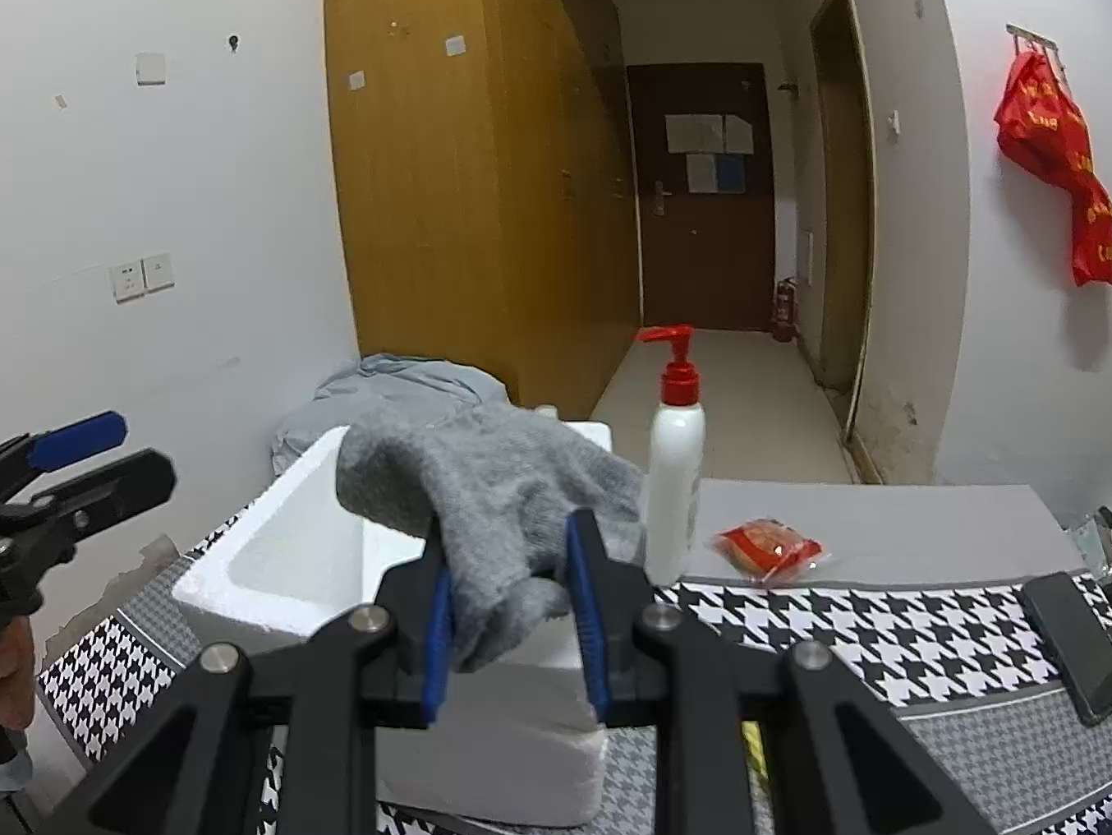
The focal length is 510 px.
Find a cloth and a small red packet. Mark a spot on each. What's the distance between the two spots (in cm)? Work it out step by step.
Cloth: pixel (413, 387), depth ≈ 147.8 cm
Small red packet: pixel (769, 551), depth ≈ 35.3 cm
Gap in the image plane ≈ 52.0 cm
Depth gap = 147.8 − 35.3 = 112.5 cm
Distance = √(gap in the image plane² + depth gap²) = √(52.0² + 112.5²) = 123.9 cm
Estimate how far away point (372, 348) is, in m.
1.72
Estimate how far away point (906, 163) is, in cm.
111.4
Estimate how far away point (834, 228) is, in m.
2.15
